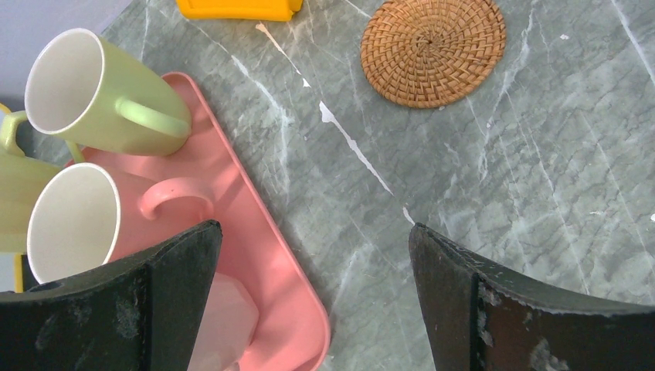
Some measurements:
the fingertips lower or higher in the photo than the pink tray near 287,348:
higher
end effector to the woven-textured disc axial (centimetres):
16.8
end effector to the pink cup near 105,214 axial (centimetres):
6.2
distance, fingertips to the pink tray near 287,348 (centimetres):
14.8
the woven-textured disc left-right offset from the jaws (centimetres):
right: 8.6
